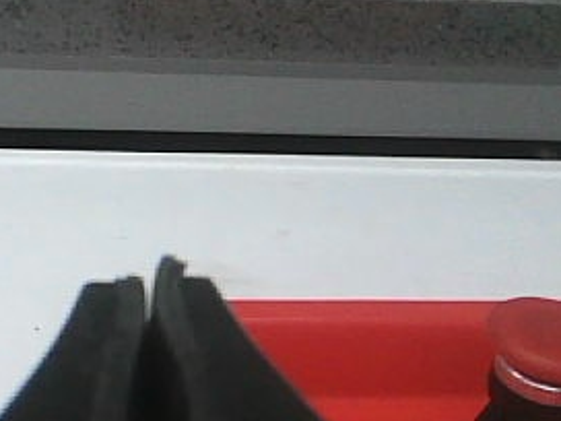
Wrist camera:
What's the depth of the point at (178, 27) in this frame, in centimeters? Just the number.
53.4
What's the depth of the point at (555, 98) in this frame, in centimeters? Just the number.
60.5
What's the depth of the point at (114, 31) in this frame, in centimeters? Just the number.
52.9
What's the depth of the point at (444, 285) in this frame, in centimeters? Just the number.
48.7
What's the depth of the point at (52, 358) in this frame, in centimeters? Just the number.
9.9
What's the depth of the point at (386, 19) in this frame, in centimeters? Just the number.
55.0
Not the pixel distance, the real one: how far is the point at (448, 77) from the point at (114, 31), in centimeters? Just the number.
19.1
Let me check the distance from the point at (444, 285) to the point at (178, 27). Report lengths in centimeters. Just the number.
18.9
